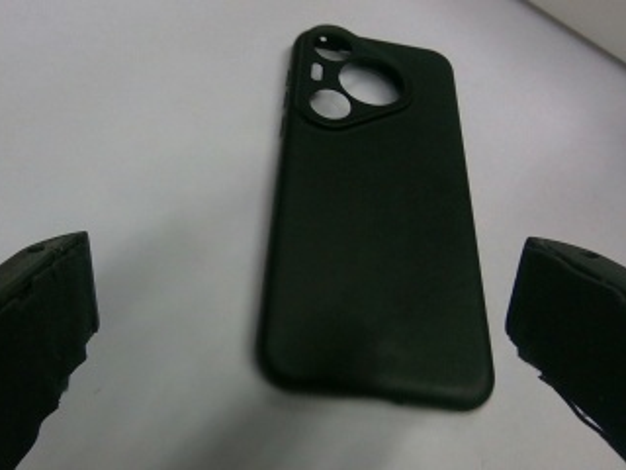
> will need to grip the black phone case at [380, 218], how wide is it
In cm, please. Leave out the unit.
7.7
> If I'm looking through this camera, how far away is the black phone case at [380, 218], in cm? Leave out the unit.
15.8
